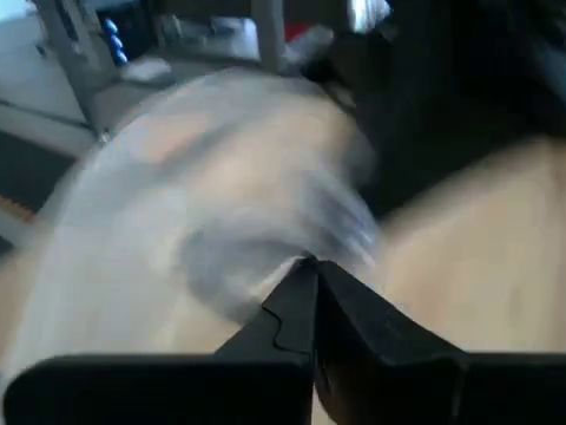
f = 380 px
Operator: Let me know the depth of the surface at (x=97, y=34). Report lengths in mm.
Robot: 2977 millimetres
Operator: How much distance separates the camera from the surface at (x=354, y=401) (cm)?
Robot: 6.9 centimetres
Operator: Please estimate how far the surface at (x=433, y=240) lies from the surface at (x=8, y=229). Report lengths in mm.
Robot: 1927 millimetres
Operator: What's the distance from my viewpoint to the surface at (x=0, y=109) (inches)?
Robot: 110.6 inches
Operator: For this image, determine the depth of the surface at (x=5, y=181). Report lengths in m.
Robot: 2.021 metres
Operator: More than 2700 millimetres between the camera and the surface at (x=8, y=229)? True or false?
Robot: False
